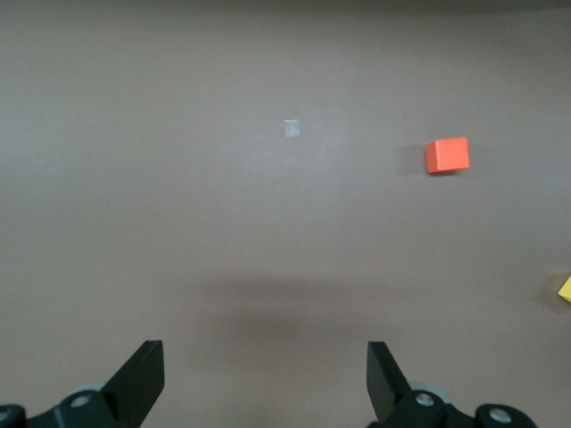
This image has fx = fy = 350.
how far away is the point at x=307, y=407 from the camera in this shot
The camera is 62.2 centimeters from the point at x=307, y=407.
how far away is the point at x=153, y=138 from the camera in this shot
The camera is 60.4 centimeters from the point at x=153, y=138.
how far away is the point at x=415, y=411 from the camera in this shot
The camera is 9.9 centimeters from the point at x=415, y=411.
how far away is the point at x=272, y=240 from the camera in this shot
The camera is 60.6 centimeters from the point at x=272, y=240.
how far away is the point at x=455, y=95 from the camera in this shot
The camera is 57.8 centimeters from the point at x=455, y=95.
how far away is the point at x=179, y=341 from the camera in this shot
The camera is 62.4 centimeters from the point at x=179, y=341.
